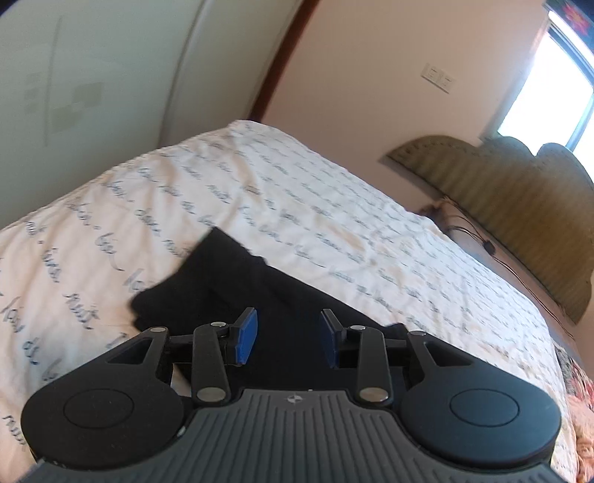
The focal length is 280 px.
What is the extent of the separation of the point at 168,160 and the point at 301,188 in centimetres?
27.2

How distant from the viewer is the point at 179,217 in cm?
34.9

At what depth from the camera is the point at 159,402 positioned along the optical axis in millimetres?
52

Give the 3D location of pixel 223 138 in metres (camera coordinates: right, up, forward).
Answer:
(-0.155, 0.253, 0.582)

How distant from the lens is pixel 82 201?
0.933ft

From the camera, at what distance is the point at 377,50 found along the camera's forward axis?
1.135m

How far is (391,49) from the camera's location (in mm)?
1107

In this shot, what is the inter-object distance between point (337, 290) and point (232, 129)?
19.37 inches

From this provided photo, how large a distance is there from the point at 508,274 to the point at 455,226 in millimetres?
395

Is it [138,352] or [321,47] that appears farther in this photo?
[321,47]

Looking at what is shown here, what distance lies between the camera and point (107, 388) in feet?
0.170

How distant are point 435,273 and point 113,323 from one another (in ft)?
1.999

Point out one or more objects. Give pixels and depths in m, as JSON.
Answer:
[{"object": "bed", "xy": [334, 208], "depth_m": 0.568}, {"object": "black pants", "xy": [238, 282], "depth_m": 0.316}, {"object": "wall switch", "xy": [438, 78], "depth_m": 1.102}]

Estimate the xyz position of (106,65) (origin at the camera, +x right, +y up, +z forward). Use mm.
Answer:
(-442, 441, 439)

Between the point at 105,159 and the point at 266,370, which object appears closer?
the point at 266,370

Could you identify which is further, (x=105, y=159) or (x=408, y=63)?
(x=408, y=63)

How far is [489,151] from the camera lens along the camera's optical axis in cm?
114.9

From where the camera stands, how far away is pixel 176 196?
373 millimetres
